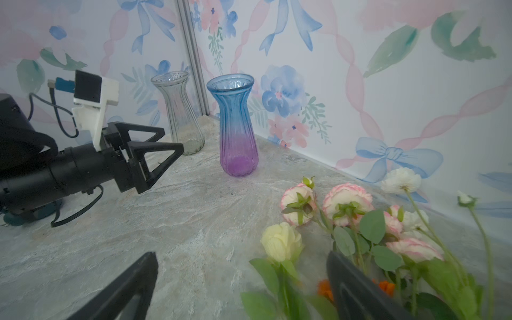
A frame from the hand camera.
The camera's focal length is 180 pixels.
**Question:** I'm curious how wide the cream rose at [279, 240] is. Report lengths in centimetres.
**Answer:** approx. 6.6cm

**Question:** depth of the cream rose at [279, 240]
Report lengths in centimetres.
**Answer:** approx. 29.5cm

